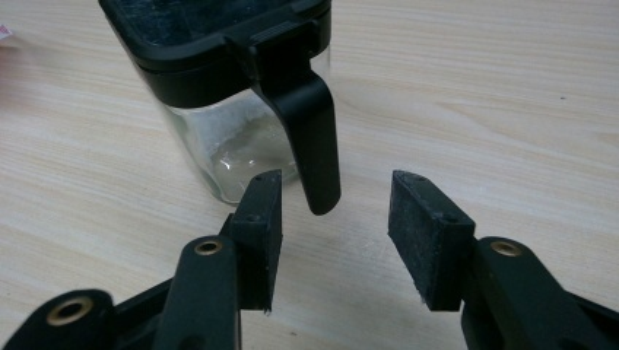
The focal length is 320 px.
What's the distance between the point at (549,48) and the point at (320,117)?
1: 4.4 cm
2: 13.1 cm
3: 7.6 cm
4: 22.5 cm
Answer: 4
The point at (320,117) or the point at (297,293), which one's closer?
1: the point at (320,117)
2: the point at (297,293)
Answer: 1
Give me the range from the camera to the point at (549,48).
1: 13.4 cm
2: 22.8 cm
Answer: 2
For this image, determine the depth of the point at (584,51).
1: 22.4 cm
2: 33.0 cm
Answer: 1
